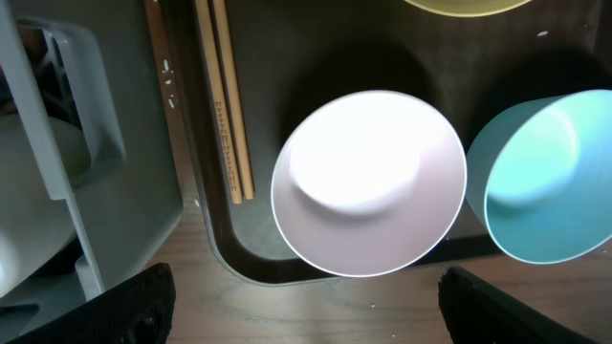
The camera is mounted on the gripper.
Prompt: From the camera's viewpoint, should the chopsticks seen at (226,104) be moved right or left to close the sideways gap to the white cup seen at (29,200)? Return JSON.
Response: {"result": "left"}

Prompt: Sweeping across the image from its left edge, which of the chopsticks seen at (226,104) or the white cup seen at (29,200) would the gripper draw level with first? Return JSON.
Response: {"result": "the white cup"}

